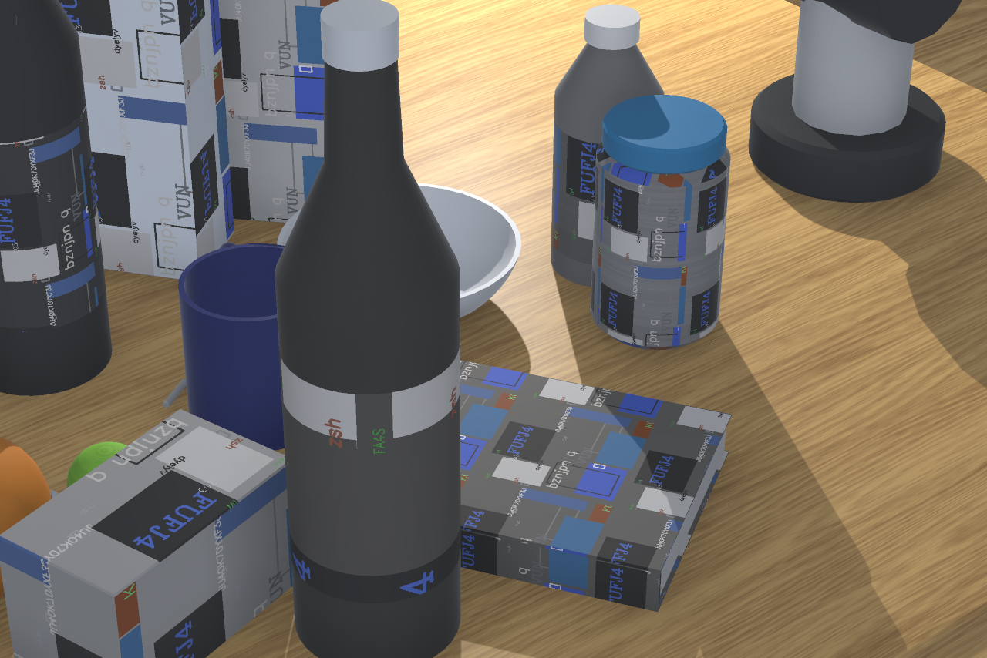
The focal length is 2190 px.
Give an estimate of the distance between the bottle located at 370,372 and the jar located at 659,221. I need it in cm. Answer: 29.9
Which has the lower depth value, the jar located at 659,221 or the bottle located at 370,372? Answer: bottle
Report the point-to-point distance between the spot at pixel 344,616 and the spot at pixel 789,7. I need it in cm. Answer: 75.6
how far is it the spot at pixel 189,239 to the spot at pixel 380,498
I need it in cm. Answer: 35.7
